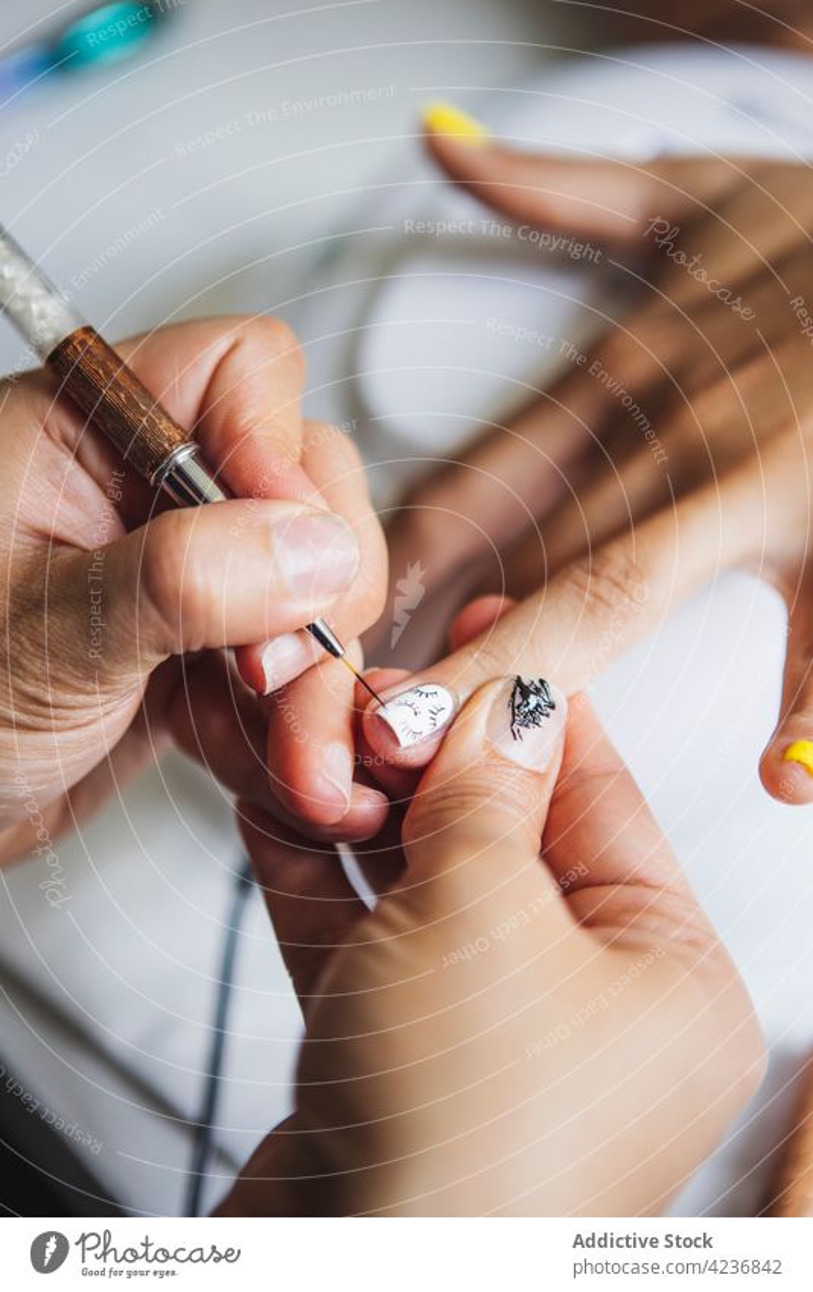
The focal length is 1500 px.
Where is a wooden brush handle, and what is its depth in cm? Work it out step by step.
Pixel: (116, 400)
Opposite edges: (64, 340), (165, 460)
Apparent size = sqrt((165 - 64)^2 + (460 - 340)^2) = 157 px
Physical size ≈ 2.4 cm
Depth = focal length * physical size / apparent size = 1500 * 2.4 / 157 = 22.9 cm
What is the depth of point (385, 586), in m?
0.252
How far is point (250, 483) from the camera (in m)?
0.239
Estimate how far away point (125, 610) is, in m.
0.220
